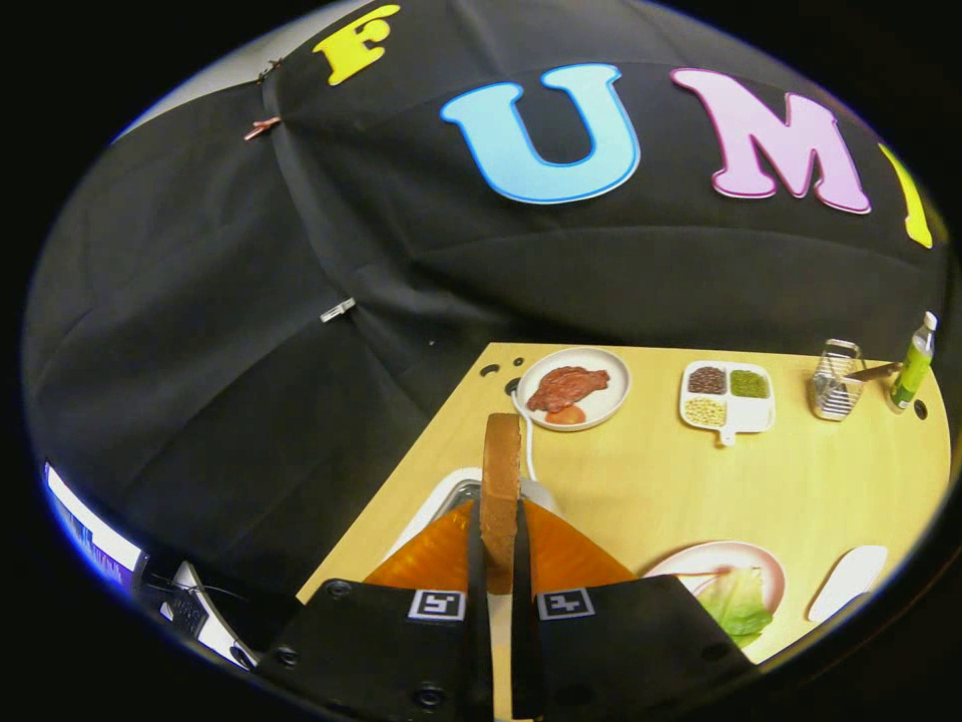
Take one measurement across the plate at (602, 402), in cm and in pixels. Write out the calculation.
Physical size ≈ 21.1 cm
Opposite edges: (516, 389), (628, 389)
Apparent size = 628 − 516 = 112 px
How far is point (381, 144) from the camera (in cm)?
51.5
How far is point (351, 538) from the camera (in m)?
0.45
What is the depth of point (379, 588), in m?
0.07
